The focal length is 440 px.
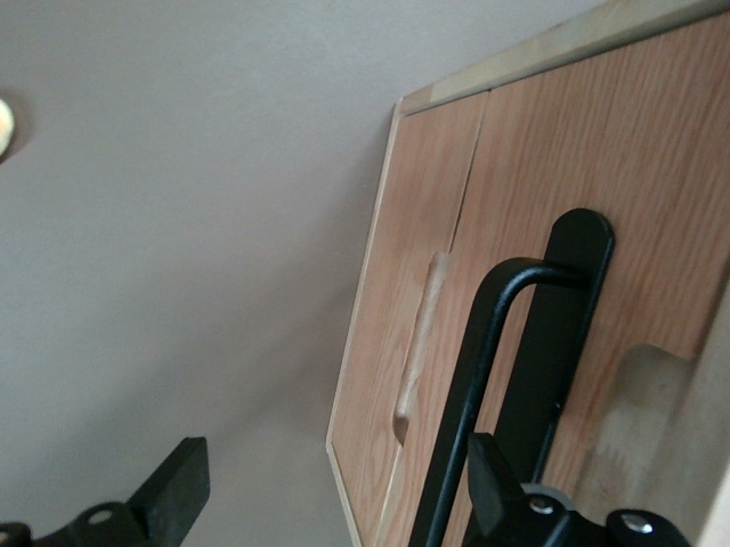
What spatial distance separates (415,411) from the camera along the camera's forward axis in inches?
10.18

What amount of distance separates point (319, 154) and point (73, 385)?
0.28m

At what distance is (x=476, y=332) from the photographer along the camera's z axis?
5.90 inches

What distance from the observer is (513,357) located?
0.18 meters

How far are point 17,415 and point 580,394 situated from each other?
41.8 cm

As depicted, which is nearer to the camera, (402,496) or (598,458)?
(598,458)

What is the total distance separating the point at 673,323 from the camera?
0.12m

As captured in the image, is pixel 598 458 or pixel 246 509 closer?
pixel 598 458

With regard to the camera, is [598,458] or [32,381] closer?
[598,458]

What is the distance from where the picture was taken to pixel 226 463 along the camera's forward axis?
41.2 cm

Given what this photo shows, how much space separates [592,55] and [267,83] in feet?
0.84

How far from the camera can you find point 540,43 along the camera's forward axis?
0.19 metres

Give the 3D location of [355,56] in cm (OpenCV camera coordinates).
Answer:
(-1.1, -18.3, 36.1)

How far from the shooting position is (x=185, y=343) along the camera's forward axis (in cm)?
37.7

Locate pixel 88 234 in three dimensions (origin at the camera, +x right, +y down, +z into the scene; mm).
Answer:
(-217, -35, 340)

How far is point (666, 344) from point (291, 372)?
0.33 metres

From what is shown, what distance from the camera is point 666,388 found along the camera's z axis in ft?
0.40

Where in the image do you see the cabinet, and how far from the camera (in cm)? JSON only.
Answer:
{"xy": [594, 217], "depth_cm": 15.0}
